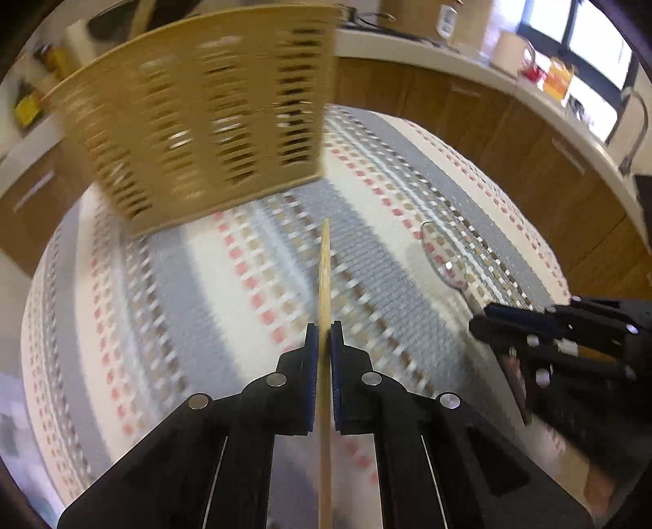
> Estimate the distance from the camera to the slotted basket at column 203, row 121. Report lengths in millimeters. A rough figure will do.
~117 mm
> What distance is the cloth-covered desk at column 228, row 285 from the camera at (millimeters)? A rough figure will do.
~154 mm
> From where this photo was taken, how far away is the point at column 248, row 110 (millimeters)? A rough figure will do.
~125 mm
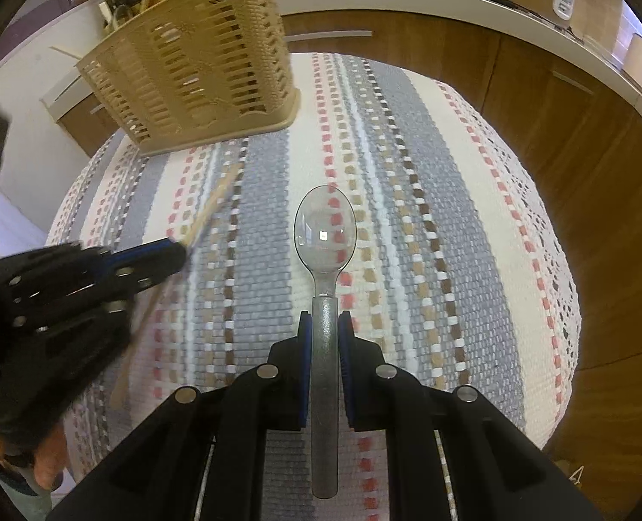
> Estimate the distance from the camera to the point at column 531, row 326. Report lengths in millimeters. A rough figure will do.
~117 mm
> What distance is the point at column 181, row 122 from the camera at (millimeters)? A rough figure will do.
~192 mm
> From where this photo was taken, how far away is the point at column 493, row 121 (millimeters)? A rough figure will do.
~412 mm
